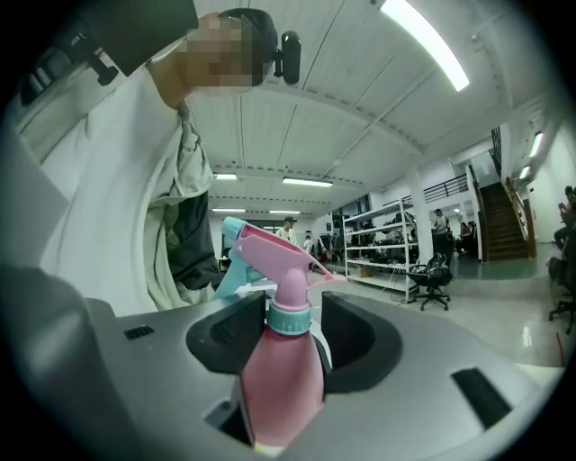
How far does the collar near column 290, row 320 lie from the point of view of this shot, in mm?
82 millimetres

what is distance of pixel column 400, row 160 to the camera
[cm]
243.9 centimetres

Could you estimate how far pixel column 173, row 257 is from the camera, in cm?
22.9 centimetres

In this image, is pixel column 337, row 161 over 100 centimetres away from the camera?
yep

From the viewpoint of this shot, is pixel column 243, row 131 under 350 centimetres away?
yep

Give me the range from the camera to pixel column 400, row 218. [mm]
2501 millimetres

